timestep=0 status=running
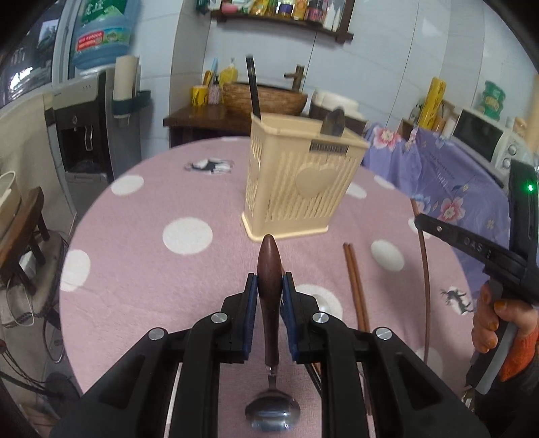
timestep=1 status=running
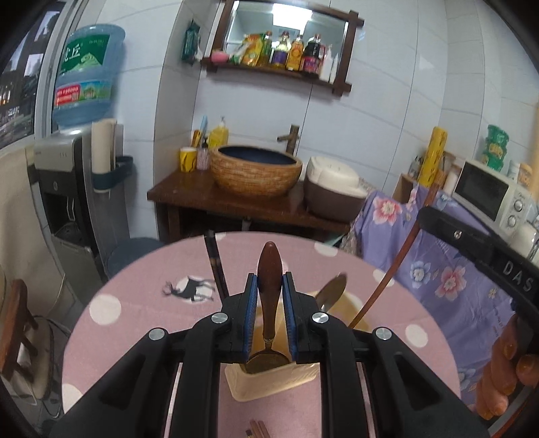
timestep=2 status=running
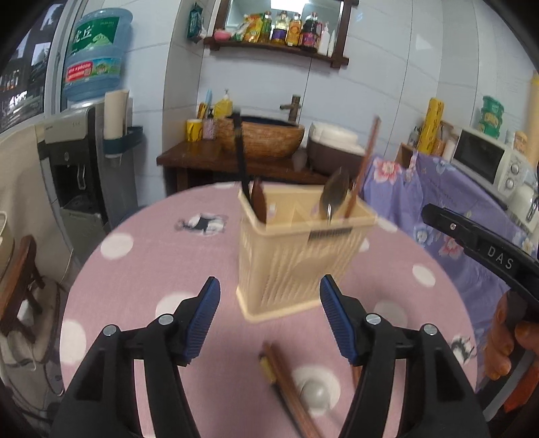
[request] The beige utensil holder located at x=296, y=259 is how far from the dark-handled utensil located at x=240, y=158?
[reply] 111 millimeters
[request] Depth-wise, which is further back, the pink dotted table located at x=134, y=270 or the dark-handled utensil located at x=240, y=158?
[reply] the pink dotted table
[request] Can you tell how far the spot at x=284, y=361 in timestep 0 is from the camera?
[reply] 171 millimeters
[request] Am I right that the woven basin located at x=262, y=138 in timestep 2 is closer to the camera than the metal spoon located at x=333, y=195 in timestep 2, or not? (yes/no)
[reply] no
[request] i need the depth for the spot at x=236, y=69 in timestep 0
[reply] 886 millimeters
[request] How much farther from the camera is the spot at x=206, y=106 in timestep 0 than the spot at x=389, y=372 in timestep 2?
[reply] 832 millimeters
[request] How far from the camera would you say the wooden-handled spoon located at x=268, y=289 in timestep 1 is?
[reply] 116 millimeters
